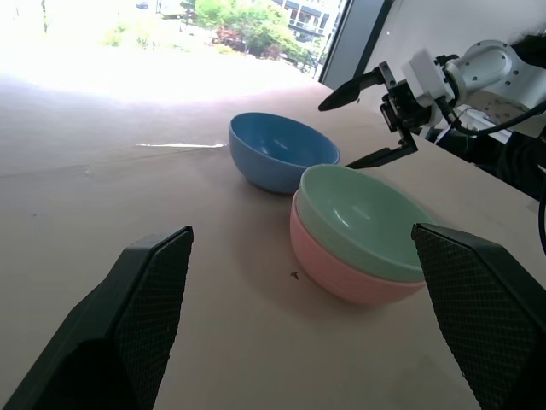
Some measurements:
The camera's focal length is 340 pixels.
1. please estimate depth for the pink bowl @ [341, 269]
I'd estimate 23.7 cm.
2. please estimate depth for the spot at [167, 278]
I'd estimate 8.1 cm.
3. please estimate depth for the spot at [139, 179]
I'd estimate 33.7 cm.
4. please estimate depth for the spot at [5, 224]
I'd estimate 24.6 cm.
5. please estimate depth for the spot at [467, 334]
I'd estimate 7.6 cm.
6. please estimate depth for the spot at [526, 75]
I'd estimate 34.7 cm.
